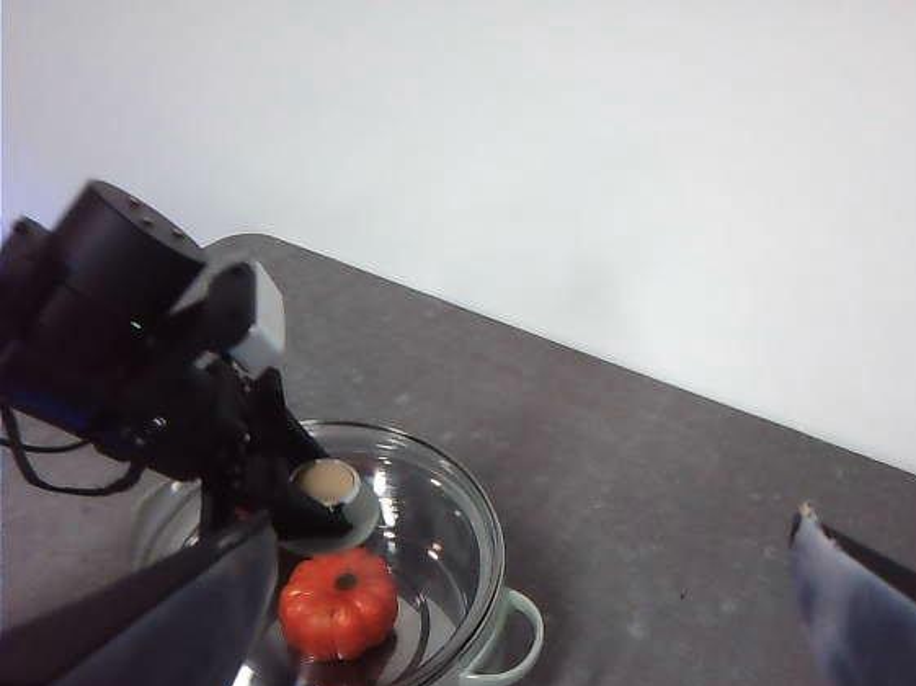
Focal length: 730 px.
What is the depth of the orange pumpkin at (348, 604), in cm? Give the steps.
True size ≈ 7.8 cm
Endpoints: (280, 619), (397, 595)
Apparent size = √((397 - 280)² + (619 - 595)²) = 119 px
Distance from the camera = focal length · true size / apparent size = 730 · 7.8 / 119 = 47.8 cm
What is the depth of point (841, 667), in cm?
11.3
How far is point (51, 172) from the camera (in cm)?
125.1
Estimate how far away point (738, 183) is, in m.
0.721
